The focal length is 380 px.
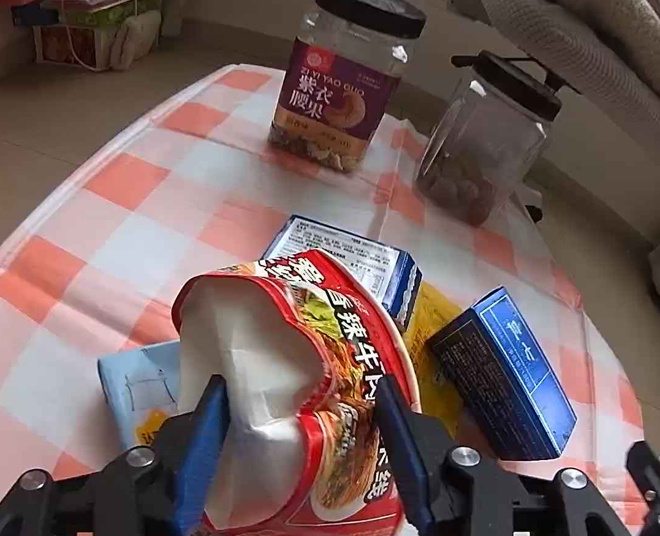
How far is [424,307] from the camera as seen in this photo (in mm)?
271

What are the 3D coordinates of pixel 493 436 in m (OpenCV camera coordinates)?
(0.113, 0.112, 0.221)

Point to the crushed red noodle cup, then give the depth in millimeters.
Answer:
(312, 377), 105 millimeters

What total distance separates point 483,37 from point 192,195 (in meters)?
1.089

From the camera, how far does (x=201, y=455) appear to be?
78 millimetres

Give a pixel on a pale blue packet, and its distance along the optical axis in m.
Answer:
(134, 383), 0.153 m

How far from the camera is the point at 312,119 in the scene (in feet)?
1.057

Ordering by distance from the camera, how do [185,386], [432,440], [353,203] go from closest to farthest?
[432,440] < [185,386] < [353,203]

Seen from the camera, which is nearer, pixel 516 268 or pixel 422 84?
pixel 516 268

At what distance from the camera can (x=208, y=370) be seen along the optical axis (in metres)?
0.115

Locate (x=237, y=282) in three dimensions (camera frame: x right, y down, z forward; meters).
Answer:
(-0.029, 0.004, 0.118)

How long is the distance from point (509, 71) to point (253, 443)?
0.344 m

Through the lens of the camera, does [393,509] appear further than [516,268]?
No

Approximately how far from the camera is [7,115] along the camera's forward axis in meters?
0.653

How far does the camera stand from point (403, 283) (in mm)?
252

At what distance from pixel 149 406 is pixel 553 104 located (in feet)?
1.257

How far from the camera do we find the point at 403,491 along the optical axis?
7.8 cm

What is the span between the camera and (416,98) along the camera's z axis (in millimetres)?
1137

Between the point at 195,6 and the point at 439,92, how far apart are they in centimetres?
86.9
